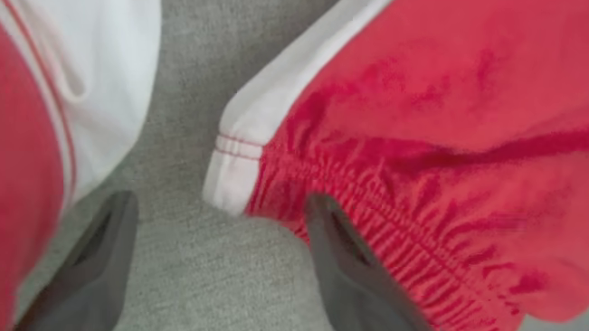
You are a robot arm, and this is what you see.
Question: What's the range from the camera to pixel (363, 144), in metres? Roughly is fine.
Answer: 0.13 metres

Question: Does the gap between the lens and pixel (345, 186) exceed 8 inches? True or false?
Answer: False

